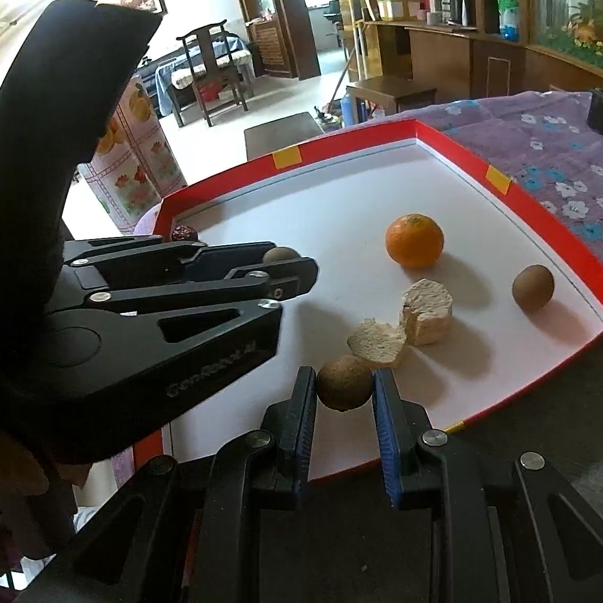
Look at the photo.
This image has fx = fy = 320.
Input: Applying a synthetic depth-of-field filter focused right near the lens, which would lose more detail, the orange located at (414, 239) or the kiwi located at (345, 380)?
1. the orange
2. the kiwi
Output: 1
Input: After a left-right mirror of this image, would the orange located at (414, 239) sit in the right or left half?
1. right
2. left
Output: 2
Input: If something moved straight from the lens to each object at the same pace, which trip, to the orange located at (414, 239) or the kiwi, would be slower?
1. the kiwi
2. the orange
Output: 2
Input: Would the centre of the photo get closer to the beige chunk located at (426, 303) if the beige chunk were nudged slightly rightward?
1. no
2. yes
Output: 1
